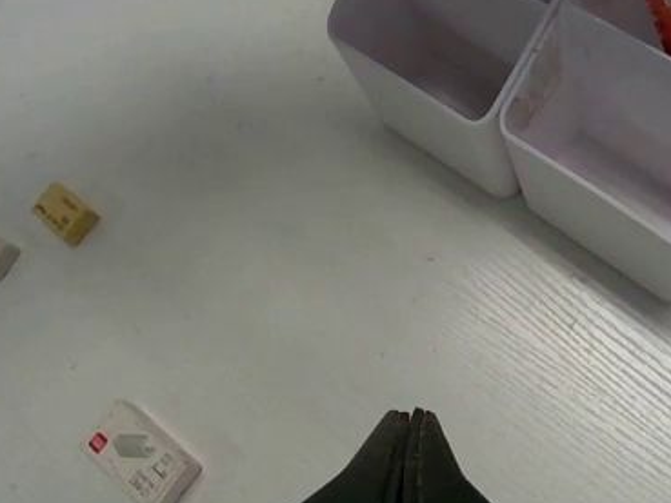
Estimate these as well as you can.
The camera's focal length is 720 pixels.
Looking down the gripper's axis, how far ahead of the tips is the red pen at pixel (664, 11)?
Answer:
Roughly 18.4cm
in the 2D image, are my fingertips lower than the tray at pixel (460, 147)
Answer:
Yes
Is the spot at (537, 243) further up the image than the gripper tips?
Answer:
Yes
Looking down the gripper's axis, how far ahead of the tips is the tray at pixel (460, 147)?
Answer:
Roughly 19.1cm
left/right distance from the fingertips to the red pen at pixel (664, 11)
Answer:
Right 8.8cm
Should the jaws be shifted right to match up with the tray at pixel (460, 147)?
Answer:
Yes
